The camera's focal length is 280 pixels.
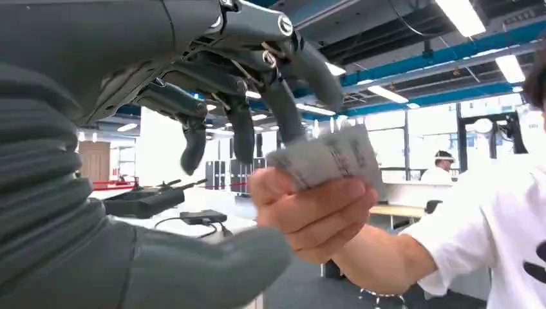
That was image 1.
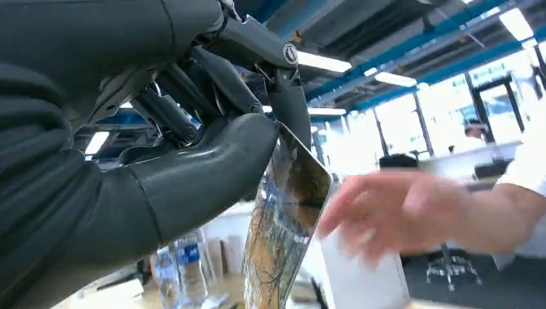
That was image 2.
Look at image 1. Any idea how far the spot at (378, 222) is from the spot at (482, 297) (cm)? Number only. 96
